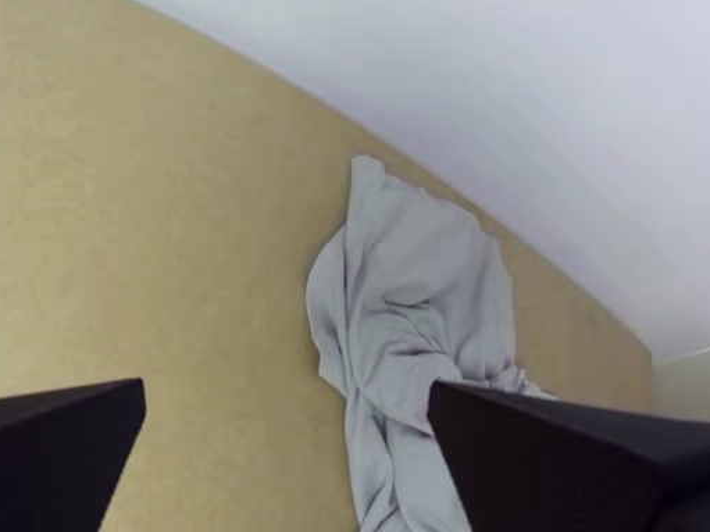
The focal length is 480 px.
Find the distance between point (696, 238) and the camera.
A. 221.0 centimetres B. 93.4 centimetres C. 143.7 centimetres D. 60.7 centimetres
D. 60.7 centimetres
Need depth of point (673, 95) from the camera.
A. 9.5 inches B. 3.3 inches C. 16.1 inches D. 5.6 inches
C. 16.1 inches
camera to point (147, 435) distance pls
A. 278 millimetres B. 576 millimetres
A. 278 millimetres
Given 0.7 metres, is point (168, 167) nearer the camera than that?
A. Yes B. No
A. Yes
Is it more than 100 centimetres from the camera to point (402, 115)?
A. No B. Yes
A. No
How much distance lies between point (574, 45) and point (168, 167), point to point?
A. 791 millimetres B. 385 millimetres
B. 385 millimetres
